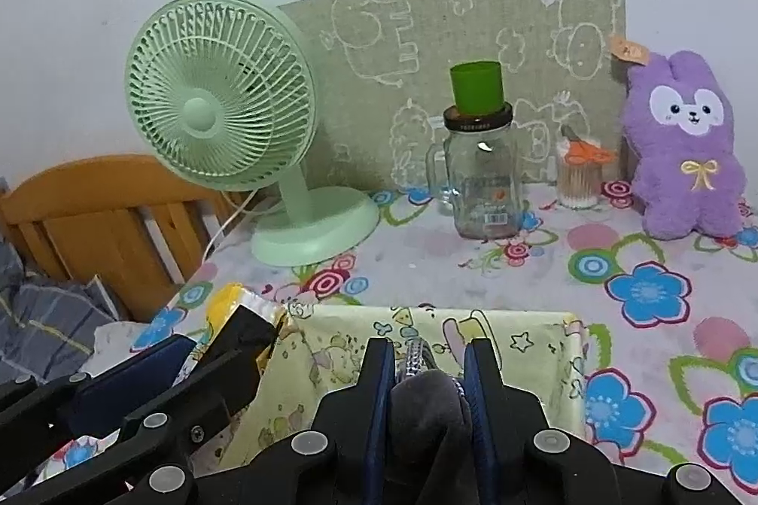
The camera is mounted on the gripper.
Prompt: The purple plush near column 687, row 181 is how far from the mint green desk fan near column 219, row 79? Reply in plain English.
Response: Measured point to point, the mint green desk fan near column 219, row 79 and the purple plush near column 687, row 181 are 46.7 centimeters apart.

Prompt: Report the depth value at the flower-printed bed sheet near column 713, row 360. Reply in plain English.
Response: The flower-printed bed sheet near column 713, row 360 appears at a camera distance of 31.0 centimeters.

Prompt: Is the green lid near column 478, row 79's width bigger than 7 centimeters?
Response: no

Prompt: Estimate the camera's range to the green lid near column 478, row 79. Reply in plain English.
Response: The green lid near column 478, row 79 is at a depth of 43.0 centimeters.

